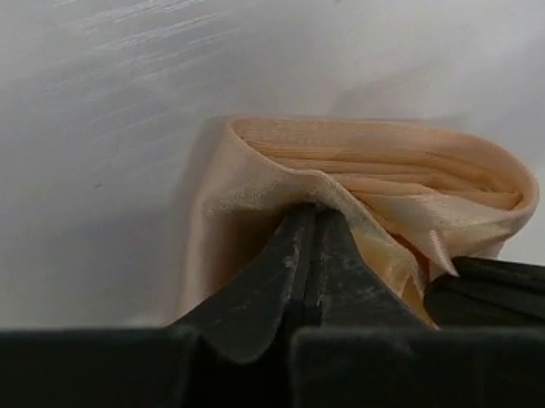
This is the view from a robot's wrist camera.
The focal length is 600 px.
Query: Check if the point at column 542, row 362 is closer to camera than the napkin @ column 375, row 161. (yes/no)
Result: Yes
Query: Checking: how far is the point at column 390, row 169 from my camera right now (m)?
Result: 0.15
Query: Find the depth of the point at column 223, row 120. Measure in m.
Result: 0.14
Query: How far does the camera sit from the point at column 17, row 8 (m)?
Result: 0.11
Query: quick q: the point at column 69, row 359 under 0.06 metres from the cam? (yes/no)
Result: Yes
Query: Are the camera and the point at column 191, row 195 separated by more than 0.093 metres? (yes/no)
Result: Yes
Query: Range to the point at column 212, row 167 (m)?
Result: 0.14
Query: Straight-line distance, the napkin @ column 375, row 161 to the point at column 223, row 120 (m)?
Result: 0.04
